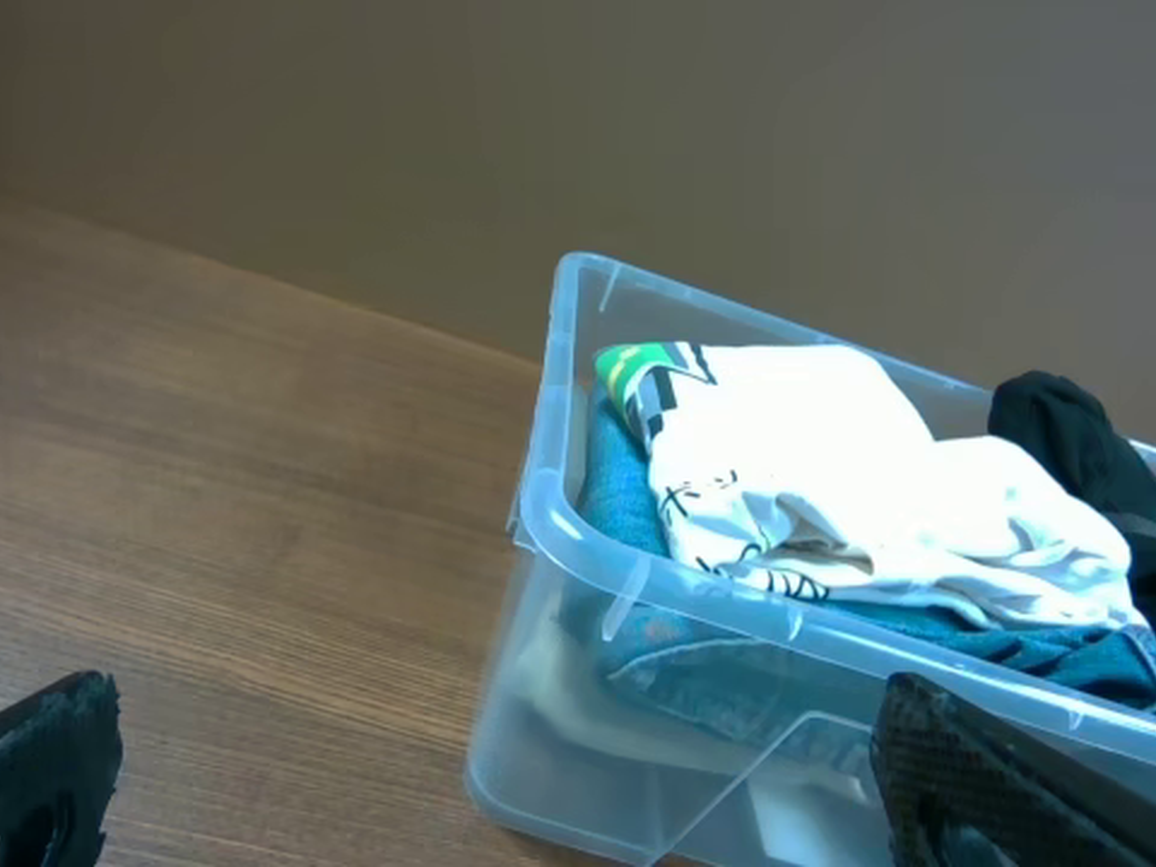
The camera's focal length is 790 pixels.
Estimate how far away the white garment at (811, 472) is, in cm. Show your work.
Real span ≈ 15.0 cm
Endpoints: (650, 449), (1095, 513)
Span in pixels = √((1095 - 650)² + (513 - 449)²) = 450 px
Depth = focal length × real span / span in pixels = 790 × 15.0 / 450 = 26.3 cm
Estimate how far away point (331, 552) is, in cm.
37.1
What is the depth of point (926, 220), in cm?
55.2
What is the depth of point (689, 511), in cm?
23.6
